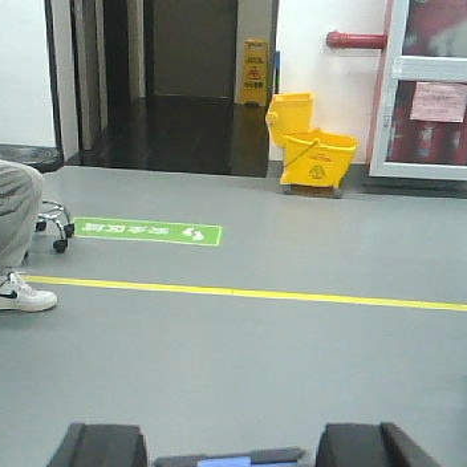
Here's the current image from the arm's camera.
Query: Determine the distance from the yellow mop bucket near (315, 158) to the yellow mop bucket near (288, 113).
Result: 0.295 meters
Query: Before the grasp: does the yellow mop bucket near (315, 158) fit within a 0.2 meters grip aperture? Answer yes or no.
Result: No
